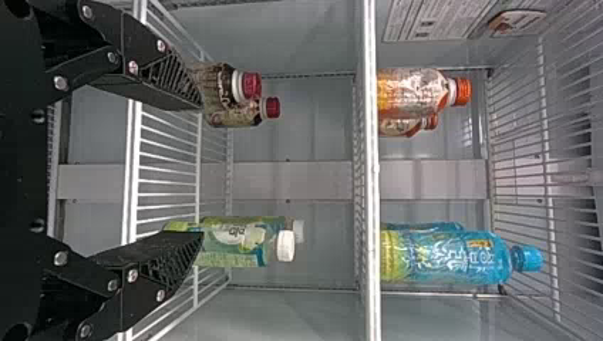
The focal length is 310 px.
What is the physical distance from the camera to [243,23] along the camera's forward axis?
47.5cm

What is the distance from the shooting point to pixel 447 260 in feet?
1.213

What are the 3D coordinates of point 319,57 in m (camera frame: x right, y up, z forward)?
(0.025, 0.217, 0.600)

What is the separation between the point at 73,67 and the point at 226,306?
0.541 metres

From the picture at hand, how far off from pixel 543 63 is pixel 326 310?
54.3 cm

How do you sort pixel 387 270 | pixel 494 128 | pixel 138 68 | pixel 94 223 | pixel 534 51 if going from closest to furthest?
pixel 138 68 → pixel 387 270 → pixel 534 51 → pixel 494 128 → pixel 94 223

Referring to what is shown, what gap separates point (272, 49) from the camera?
0.563 m

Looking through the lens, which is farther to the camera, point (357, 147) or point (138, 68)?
point (357, 147)

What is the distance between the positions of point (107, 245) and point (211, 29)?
1.884ft

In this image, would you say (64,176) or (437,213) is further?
(64,176)

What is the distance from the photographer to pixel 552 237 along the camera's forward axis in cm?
46.7

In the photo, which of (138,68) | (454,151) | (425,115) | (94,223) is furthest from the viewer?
(94,223)

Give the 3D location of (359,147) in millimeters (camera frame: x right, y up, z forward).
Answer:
(99, 41, 580)

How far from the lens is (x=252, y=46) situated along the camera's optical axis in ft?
1.805

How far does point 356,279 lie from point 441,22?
502 mm

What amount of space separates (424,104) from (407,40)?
19.3 centimetres

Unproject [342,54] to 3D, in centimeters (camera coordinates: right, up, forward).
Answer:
(6.8, 21.8, 58.5)

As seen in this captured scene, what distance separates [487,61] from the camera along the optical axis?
0.612 m

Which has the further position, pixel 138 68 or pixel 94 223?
pixel 94 223

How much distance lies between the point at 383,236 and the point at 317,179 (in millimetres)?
306

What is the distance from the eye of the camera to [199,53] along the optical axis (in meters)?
0.545

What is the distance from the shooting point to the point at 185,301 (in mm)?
482

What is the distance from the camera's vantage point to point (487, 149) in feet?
2.123
